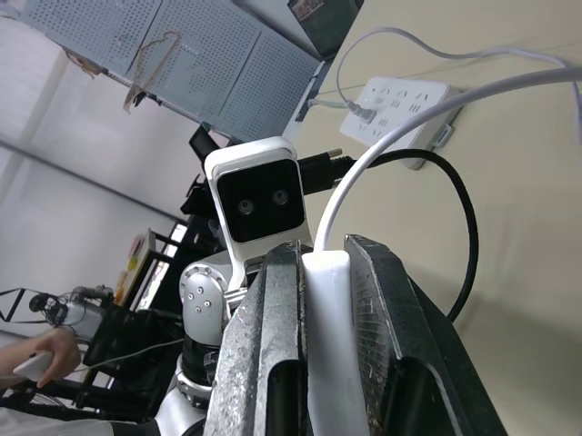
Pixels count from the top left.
(1) Estimate how far the spot at (270, 221) lies from the spot at (241, 175) in the physical scene. Roughly is fine. Reply in plain English.
Solution: About 3 centimeters, straight-line.
(2) What's the spatial distance between the spot at (187, 401) and the spot at (563, 105)? Roughly is fine. Reply in plain English.
Solution: Just about 38 centimeters.
(3) How far from the camera would you say the spot at (187, 401) is? Roughly is fine. Reply in plain English.
Solution: 31 centimeters from the camera.
(4) Nearer to camera: the spot at (317, 386), or the spot at (563, 105)? Reply in plain English.
Solution: The spot at (317, 386), I think.
(5) Guess how far the spot at (214, 312) is from the lens. Roughly is fine. Reply in plain English.
Solution: About 29 centimeters.
(6) From the spot at (329, 299), how far is the spot at (317, 386)? Roughly is fine. Reply in plain English.
Solution: approx 2 centimeters
(7) depth of the spot at (270, 221)
Roughly is fine. Reply in plain English.
Solution: 19 centimeters from the camera.
